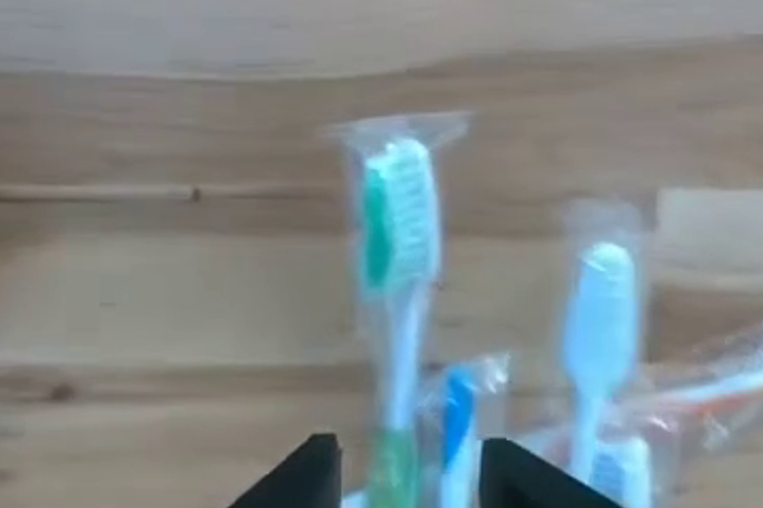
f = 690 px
does the green-headed toothbrush located at x=397, y=242 fall within 4.4 inches of gripper tips Answer: Yep.
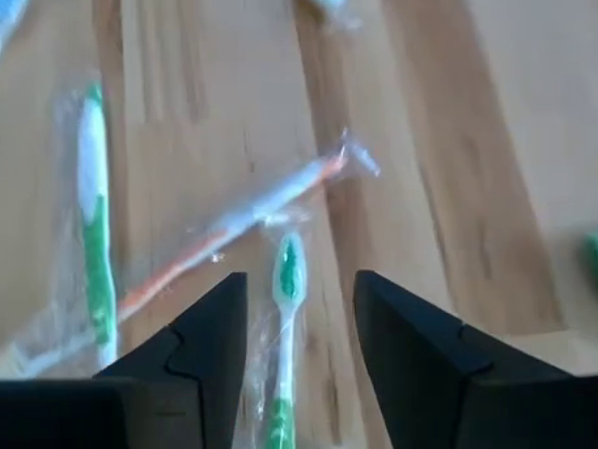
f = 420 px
does the orange-handled wrapped toothbrush located at x=234, y=227 fall within 4 inches of gripper tips Answer: Yep.
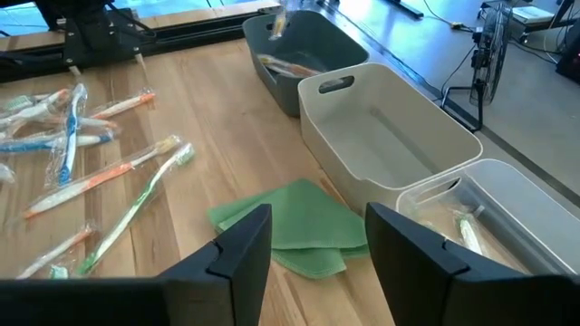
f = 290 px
does the folded green cloth located at x=290, y=225 fall within 20 inches of gripper tips Answer: Yep.
